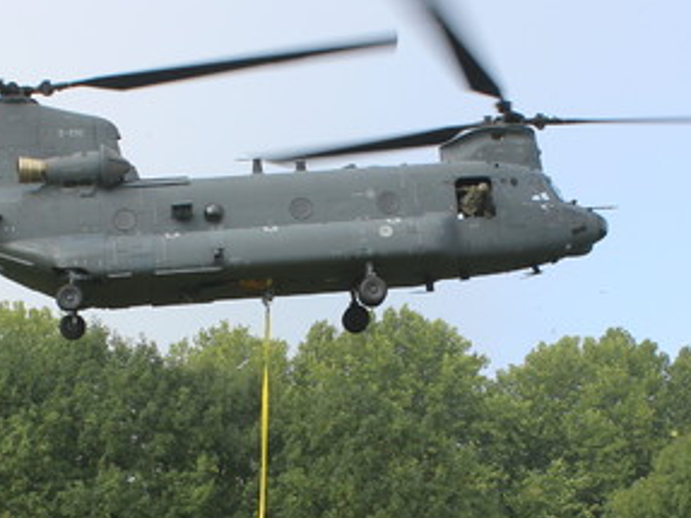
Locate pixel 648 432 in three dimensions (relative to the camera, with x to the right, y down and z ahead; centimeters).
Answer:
(1082, 619, 6316)

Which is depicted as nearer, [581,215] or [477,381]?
[581,215]

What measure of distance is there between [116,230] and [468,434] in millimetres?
46739

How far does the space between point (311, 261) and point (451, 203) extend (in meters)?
1.55

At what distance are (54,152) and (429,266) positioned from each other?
3.82m

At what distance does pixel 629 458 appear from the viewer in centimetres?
6123

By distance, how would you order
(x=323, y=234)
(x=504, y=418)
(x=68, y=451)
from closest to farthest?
(x=323, y=234)
(x=68, y=451)
(x=504, y=418)

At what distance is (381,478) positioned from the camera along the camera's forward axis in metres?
41.3

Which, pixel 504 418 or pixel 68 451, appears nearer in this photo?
pixel 68 451

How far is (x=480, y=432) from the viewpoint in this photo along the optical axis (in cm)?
6251

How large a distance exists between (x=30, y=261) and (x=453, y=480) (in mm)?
27136

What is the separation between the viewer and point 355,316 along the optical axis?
1745cm

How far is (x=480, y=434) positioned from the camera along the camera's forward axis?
62.8 meters

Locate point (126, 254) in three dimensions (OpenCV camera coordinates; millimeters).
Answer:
(-2063, -45, 16597)

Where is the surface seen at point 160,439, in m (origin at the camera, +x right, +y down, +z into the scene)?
(-4.49, 4.37, 42.53)

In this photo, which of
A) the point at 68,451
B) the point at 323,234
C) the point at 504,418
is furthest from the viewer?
the point at 504,418

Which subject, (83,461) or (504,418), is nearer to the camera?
(83,461)

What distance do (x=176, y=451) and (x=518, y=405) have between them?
2268cm

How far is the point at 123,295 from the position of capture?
16977 mm

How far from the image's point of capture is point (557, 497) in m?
58.6

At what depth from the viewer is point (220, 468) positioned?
146 ft

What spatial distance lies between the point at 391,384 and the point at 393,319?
3.05m

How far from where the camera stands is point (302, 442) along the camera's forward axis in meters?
43.5
